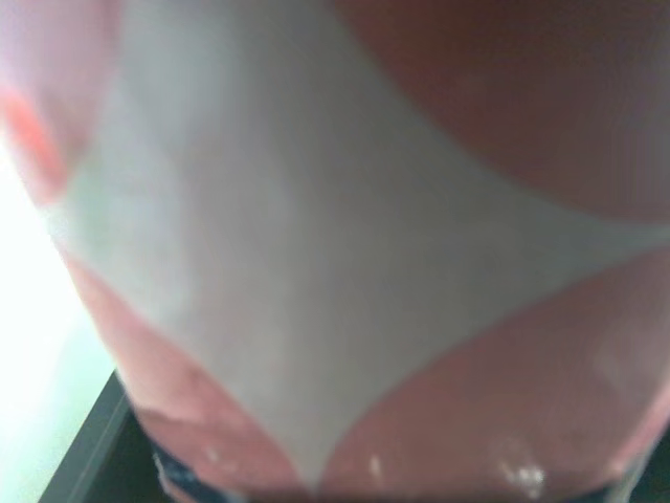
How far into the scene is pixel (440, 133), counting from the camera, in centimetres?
Maybe 4.9 centimetres.
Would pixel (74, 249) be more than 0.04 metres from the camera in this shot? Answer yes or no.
Yes.
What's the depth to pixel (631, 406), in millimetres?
63 millimetres, roughly.
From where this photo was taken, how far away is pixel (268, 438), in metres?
I'd say 0.058 metres.
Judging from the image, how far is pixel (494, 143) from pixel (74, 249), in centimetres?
The distance is about 6.1 centimetres.
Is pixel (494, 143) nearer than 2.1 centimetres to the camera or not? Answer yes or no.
No.
